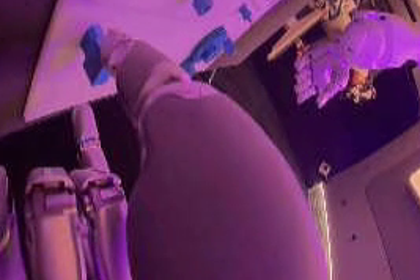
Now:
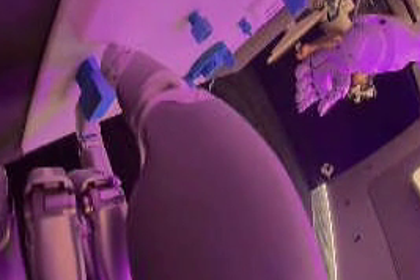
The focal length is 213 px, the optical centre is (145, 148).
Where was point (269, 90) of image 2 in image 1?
[269, 87]
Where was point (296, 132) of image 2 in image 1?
[294, 131]
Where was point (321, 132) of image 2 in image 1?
[320, 131]
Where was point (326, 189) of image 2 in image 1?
[323, 188]
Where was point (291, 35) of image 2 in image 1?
[292, 32]
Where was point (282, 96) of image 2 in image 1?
[281, 94]
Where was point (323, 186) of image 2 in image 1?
[320, 185]
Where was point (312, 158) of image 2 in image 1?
[310, 156]
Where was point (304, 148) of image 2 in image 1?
[302, 146]
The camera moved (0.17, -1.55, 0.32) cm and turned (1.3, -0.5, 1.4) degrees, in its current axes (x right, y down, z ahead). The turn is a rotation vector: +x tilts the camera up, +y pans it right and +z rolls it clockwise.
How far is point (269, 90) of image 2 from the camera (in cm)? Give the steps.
Match in image 1: (269, 87)
Lens distortion: too large to triangulate
Estimated depth ≈ 223.2 cm
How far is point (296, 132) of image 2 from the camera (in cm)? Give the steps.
Match in image 1: (294, 131)
Lens distortion: too large to triangulate
Estimated depth ≈ 215.7 cm
